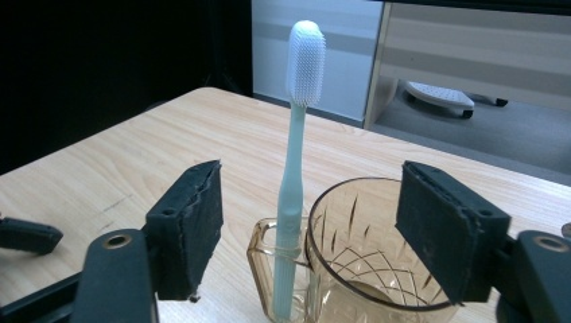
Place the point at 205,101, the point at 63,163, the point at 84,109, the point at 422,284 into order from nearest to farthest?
the point at 422,284
the point at 63,163
the point at 205,101
the point at 84,109

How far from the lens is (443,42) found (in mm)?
1229

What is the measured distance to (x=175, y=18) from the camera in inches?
53.34

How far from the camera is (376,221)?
18.5cm

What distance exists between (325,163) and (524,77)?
1.255 metres

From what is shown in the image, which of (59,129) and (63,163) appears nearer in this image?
(63,163)

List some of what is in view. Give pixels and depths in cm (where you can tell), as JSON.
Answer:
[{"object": "amber glass cup", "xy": [364, 268]}, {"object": "pale green toothbrush", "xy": [300, 135], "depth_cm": 12.5}]

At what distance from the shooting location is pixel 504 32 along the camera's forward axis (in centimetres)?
111.5

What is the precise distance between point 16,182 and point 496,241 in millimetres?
422

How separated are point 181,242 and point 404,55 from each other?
1.474 m

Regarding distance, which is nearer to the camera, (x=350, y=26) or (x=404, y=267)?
(x=404, y=267)

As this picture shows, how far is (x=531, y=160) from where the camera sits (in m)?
1.449

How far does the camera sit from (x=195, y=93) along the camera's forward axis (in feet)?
1.708

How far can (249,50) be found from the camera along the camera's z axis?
63.85 inches

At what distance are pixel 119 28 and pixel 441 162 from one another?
129.1cm

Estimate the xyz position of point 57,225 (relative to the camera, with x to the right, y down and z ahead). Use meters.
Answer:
(-0.211, 0.059, 0.269)

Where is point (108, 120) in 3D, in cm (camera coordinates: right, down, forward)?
(-76.4, -17.7, 125.9)

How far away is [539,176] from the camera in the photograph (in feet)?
4.403
